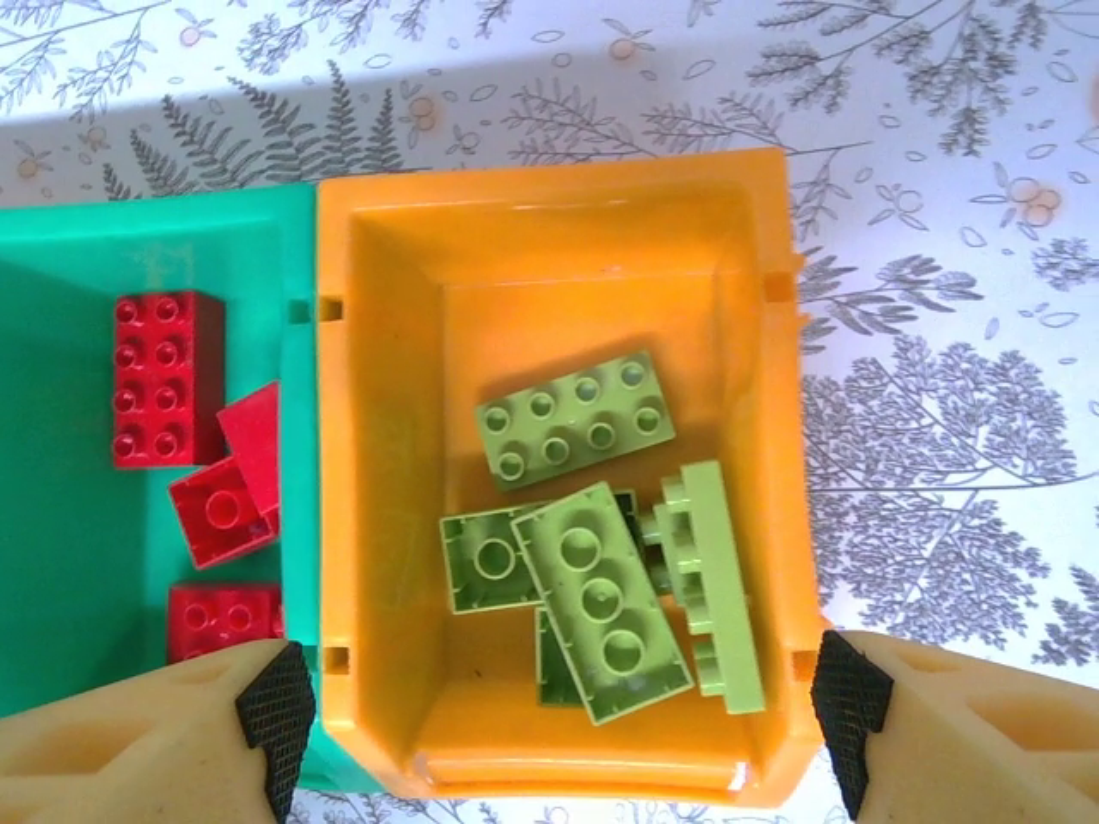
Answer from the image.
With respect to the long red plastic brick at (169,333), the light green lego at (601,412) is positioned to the right in the frame.
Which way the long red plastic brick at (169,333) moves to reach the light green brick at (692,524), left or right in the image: right.
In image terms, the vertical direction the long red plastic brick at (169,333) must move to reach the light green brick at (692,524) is down.
